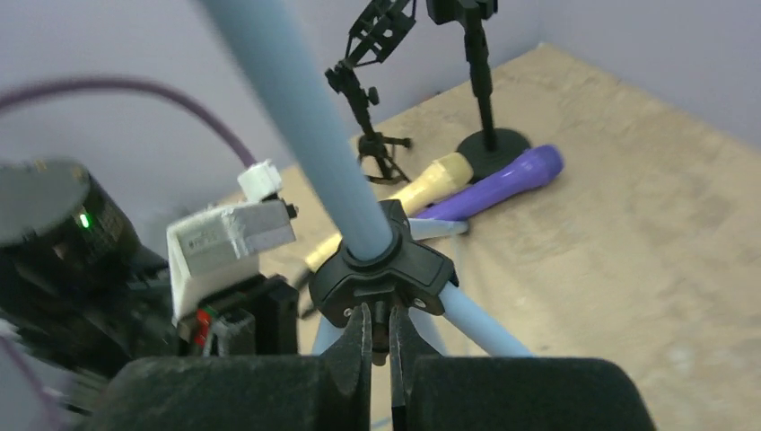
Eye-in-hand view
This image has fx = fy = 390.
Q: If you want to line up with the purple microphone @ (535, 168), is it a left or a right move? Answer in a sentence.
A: To line up with the purple microphone @ (535, 168), the gripper must shift right.
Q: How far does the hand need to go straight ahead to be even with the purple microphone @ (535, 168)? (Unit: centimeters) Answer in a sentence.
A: To be level with the purple microphone @ (535, 168), the gripper must still advance 30.1 centimeters.
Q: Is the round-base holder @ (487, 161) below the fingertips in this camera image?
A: Nope.
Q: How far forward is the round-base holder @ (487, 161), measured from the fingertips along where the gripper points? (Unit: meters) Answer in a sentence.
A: Counting only the direction the gripper points, the round-base holder @ (487, 161) is ahead of the jaw tips by 0.361 meters.
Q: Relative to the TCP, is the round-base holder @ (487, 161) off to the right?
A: Yep.
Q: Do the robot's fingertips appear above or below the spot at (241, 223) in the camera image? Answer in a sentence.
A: The robot's fingertips appear below the spot at (241, 223) in the camera image.
